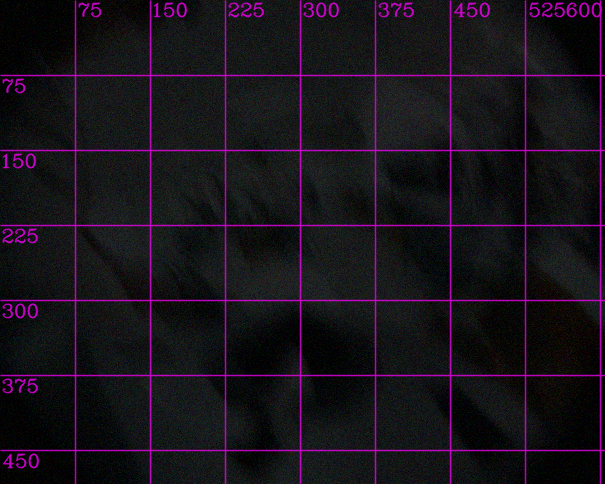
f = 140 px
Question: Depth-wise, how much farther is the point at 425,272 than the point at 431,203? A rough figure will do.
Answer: 0.3 m

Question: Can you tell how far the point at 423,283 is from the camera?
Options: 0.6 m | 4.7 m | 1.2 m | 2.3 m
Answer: 1.2 m

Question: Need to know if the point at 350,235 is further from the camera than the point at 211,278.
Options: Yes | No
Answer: Yes

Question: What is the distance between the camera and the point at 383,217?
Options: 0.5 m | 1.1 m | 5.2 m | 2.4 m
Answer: 2.4 m

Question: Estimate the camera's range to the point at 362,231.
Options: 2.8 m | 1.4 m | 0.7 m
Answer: 2.8 m

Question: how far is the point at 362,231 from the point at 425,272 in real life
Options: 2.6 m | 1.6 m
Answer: 1.6 m

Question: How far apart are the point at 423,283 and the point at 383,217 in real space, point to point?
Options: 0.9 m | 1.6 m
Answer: 1.6 m

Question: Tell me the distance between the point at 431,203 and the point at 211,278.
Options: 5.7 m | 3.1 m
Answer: 3.1 m

